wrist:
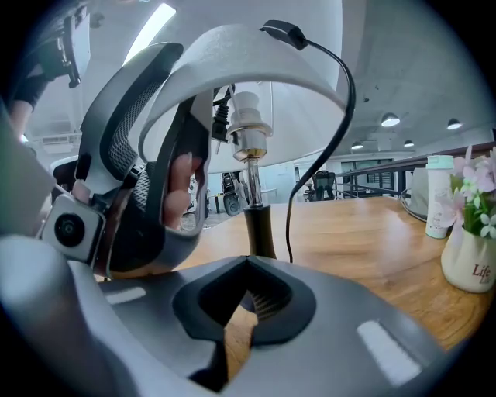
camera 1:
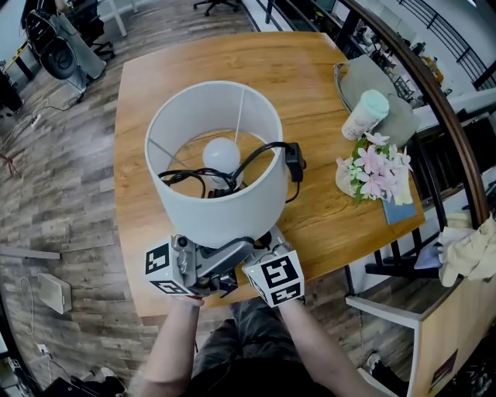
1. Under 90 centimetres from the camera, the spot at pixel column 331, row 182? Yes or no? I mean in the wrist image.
No.
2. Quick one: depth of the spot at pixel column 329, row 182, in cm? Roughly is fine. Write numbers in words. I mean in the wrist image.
Two hundred nineteen centimetres.
